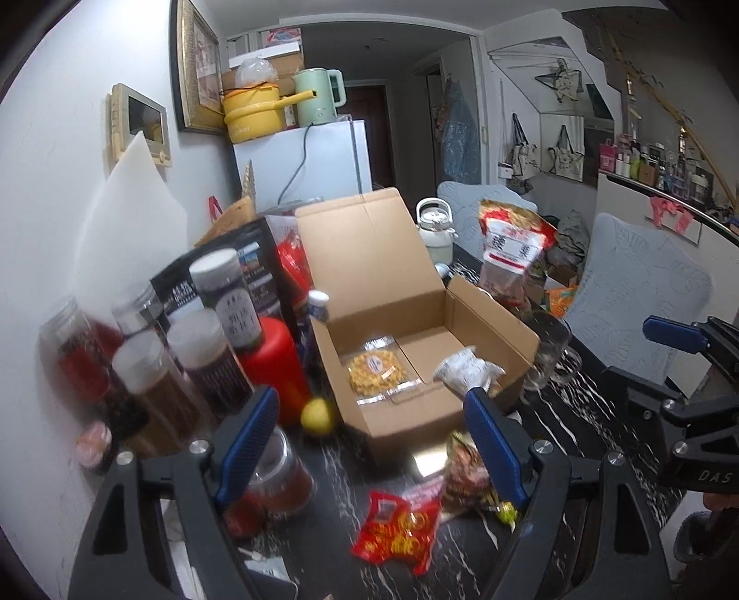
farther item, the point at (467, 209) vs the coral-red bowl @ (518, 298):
can't see any coral-red bowl
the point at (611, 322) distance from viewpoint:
23.2 inches
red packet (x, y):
(397, 526)
